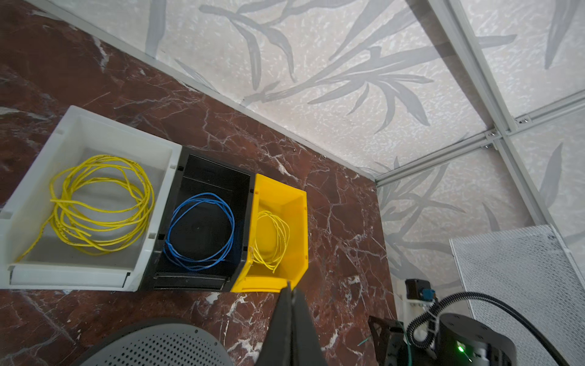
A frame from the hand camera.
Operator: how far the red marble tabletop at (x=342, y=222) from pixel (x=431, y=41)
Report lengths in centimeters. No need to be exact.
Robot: around 43 centimeters
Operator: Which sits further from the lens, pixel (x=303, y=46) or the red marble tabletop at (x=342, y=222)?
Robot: the red marble tabletop at (x=342, y=222)
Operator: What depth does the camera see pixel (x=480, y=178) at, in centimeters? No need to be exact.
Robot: around 60 centimeters
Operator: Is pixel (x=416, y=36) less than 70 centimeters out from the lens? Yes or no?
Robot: yes
